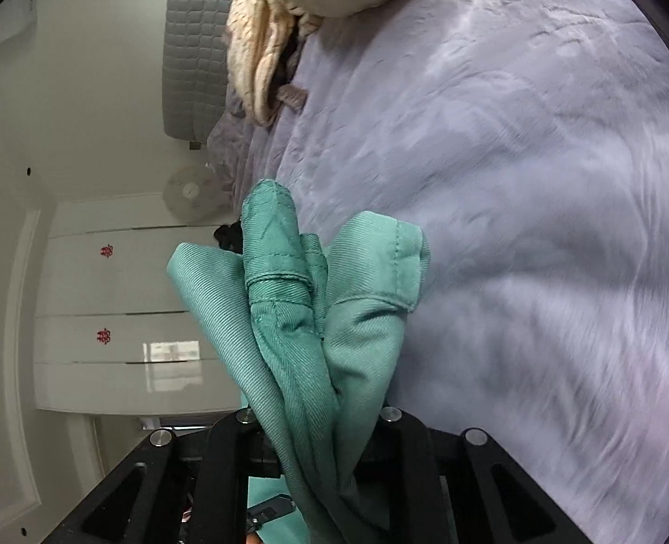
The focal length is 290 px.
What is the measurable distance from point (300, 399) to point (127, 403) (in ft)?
7.356

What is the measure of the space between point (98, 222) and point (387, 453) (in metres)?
2.748

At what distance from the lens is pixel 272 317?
0.081 m

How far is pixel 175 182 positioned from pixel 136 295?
949 mm

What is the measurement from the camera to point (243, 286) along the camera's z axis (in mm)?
89

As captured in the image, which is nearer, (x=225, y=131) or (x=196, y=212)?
(x=225, y=131)

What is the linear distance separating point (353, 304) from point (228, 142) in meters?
1.405

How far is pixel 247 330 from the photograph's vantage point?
3.19 inches

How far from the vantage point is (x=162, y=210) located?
215.5cm

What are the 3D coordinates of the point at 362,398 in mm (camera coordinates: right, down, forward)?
(8, 36, 76)

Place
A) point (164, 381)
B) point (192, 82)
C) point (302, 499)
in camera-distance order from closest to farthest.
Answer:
point (302, 499), point (192, 82), point (164, 381)

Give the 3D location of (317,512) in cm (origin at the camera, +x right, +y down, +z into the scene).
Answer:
(-0.4, 7.9, 6.9)

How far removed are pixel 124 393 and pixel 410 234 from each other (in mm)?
2273

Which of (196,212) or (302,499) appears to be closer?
(302,499)

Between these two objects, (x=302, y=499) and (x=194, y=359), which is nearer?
(x=302, y=499)

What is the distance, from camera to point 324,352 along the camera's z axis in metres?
0.084

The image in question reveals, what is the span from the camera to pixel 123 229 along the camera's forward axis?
1.935 metres

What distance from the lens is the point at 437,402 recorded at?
160mm

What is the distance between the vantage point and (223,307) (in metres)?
0.081

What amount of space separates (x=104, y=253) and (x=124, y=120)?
1.102 meters

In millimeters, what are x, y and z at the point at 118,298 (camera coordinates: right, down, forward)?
(-1667, 183, 1750)

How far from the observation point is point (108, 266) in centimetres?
177.9

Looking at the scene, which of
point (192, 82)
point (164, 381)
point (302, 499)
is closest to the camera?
point (302, 499)
